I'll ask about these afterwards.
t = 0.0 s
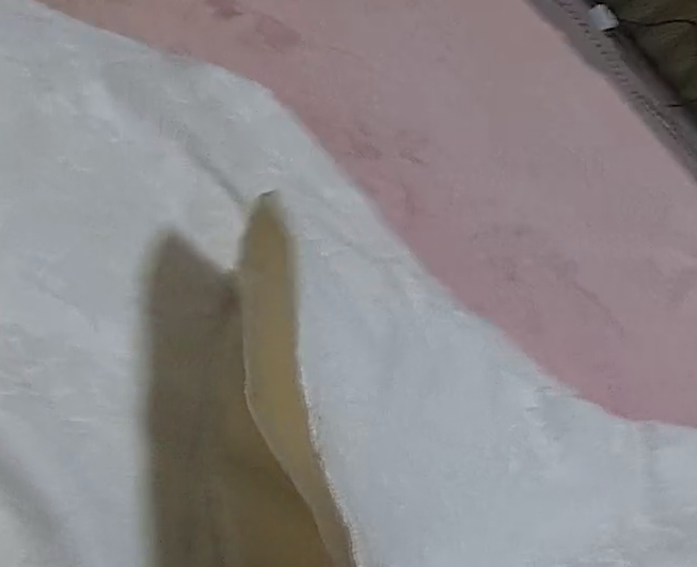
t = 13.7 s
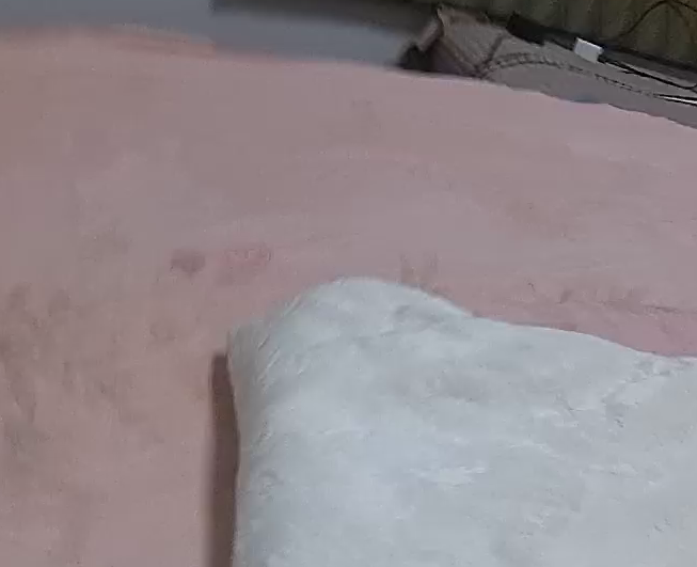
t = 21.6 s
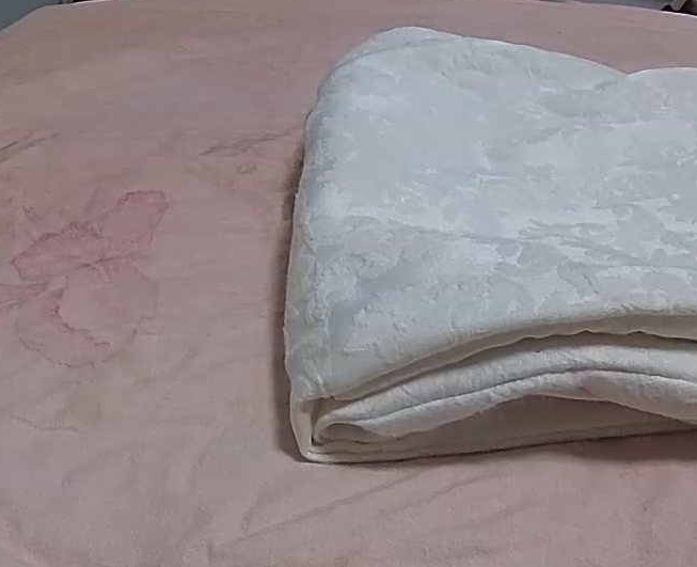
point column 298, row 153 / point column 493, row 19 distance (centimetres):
31.6
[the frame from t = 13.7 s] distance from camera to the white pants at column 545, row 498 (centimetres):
21.0
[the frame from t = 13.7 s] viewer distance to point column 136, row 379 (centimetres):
27.0
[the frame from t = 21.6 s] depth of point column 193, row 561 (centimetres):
14.6
